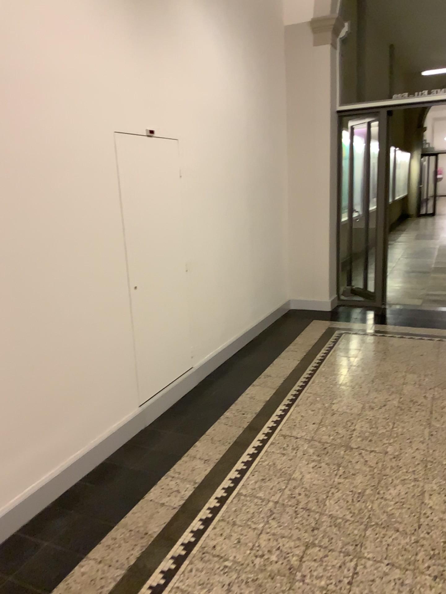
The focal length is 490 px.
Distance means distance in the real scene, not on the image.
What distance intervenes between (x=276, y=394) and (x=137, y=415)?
98cm

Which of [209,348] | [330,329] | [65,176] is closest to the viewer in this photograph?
[65,176]

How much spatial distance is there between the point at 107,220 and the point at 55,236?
405 millimetres

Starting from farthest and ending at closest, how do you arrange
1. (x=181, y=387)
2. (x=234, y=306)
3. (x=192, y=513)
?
(x=234, y=306), (x=181, y=387), (x=192, y=513)

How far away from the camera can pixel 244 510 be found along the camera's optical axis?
7.25ft

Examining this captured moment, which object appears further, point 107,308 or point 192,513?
point 107,308

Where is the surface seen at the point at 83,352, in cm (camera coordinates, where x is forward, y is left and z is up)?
(255, 72, -32)

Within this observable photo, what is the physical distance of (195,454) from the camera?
2.68m

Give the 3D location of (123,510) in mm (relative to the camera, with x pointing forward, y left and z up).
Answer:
(2234, 449, -999)

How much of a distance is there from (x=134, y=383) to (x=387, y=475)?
1.51 meters

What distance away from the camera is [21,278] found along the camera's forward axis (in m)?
2.14

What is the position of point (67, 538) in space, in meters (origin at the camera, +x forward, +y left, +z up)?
(2.07, 0.65, -1.04)

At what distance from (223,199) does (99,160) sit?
5.15 feet

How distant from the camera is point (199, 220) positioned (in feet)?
12.0

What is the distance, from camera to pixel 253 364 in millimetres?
3971

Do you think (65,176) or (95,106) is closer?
(65,176)

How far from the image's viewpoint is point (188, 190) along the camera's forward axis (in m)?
3.47

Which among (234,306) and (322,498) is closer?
(322,498)

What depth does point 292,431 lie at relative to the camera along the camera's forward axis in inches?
114

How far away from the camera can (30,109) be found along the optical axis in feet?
6.99

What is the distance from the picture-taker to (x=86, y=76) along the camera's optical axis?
2.44 m

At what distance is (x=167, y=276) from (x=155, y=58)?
135 centimetres

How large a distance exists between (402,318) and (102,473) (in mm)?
3517
